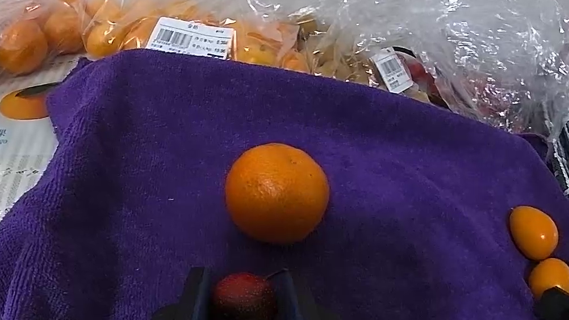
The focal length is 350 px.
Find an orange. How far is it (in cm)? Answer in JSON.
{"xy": [275, 188], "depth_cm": 13.1}
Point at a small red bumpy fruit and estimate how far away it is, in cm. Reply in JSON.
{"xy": [244, 301], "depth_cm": 11.3}
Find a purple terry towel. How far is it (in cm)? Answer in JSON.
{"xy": [411, 252], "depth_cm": 16.5}
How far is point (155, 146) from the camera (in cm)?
16.8
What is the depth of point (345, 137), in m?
0.21
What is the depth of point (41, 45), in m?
0.21
